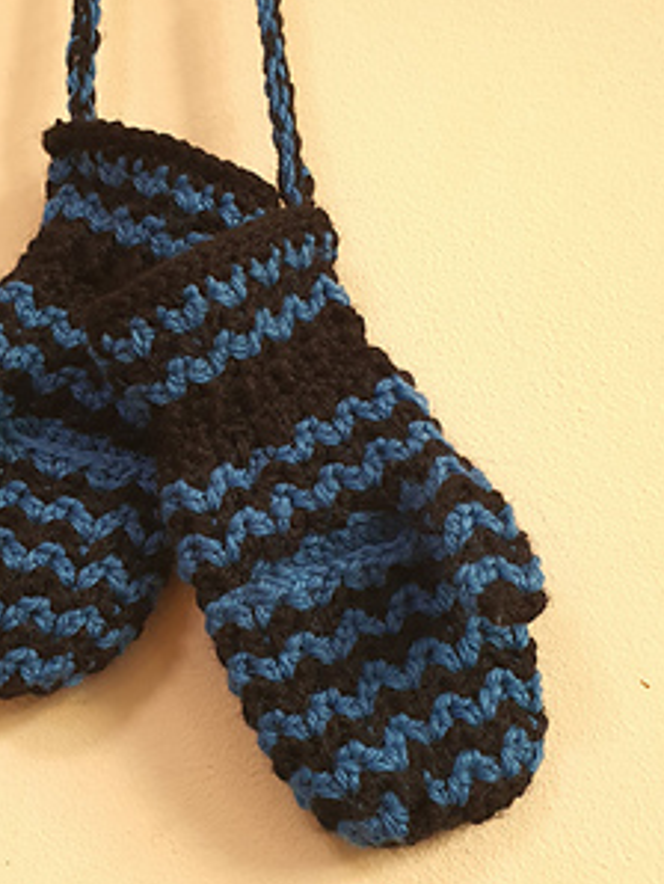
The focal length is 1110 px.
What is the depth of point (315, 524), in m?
0.28
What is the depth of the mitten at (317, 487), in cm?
30.0
